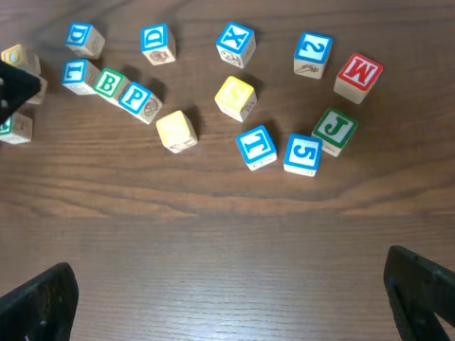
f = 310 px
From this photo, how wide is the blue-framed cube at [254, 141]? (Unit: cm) around 3.0 cm
